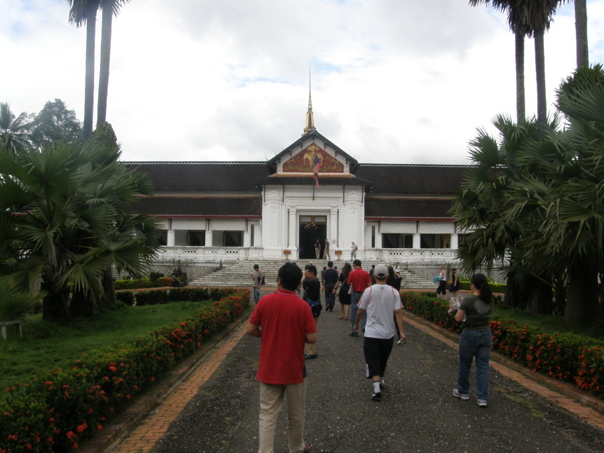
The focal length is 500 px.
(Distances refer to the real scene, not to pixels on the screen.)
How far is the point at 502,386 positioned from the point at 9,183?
8.20 metres

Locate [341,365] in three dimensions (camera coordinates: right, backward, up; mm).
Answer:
(587, -7470, -2082)

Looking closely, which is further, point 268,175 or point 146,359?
point 268,175

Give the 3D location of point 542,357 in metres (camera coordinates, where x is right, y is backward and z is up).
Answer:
(3.48, -7.24, -1.89)

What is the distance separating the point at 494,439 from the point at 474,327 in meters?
1.30

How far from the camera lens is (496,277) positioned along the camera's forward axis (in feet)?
94.2

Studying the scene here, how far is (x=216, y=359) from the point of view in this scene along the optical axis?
8.39 meters

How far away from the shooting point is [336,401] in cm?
569

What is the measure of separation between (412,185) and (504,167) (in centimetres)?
2411

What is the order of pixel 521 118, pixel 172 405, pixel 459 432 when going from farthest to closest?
pixel 521 118, pixel 172 405, pixel 459 432

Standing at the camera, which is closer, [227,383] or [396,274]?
[227,383]

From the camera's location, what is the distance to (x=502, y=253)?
469 inches

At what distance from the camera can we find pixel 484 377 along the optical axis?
5.56 metres

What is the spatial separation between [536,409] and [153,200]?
104 feet

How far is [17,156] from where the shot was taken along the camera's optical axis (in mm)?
8780

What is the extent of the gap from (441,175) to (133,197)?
30821 millimetres

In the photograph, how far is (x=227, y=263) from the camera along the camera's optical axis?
28709 mm

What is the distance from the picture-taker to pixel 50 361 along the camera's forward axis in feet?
22.0

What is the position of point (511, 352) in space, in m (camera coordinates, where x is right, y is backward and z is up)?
(3.46, -8.26, -2.08)

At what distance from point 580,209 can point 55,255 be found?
8.51 metres

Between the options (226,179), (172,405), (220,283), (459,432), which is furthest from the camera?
(226,179)

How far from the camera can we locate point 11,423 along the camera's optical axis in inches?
140
